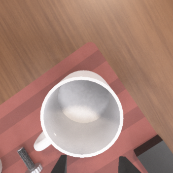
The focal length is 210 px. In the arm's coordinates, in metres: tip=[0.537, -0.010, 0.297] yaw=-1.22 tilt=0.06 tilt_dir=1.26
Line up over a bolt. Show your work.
Bolt: pixel (28, 162)
Where the gripper would land: (89, 98)
Error right in the image ≈ -0.090 m
Error up in the image ≈ -0.101 m
Image right, in the arm's axes = (cos(yaw), sin(yaw)) = (cos(-1.22), sin(-1.22)) = (0.344, -0.939)
Image up, in the arm's axes = (-sin(yaw), cos(yaw)) = (0.939, 0.344)
Move = error right × image right + error up × image up = -0.090 × (0.344, -0.939) + (-0.101) × (0.939, 0.344) = (-0.126, 0.050) m
Goal = tip + move = (0.537, -0.010) + (-0.126, 0.050) = (0.411, 0.040) m
Distance to move = √((-0.126)² + 0.050²) = 0.136 m
Lined up already (within 0.02 m)? 0.136 ≥ 0.02, so no
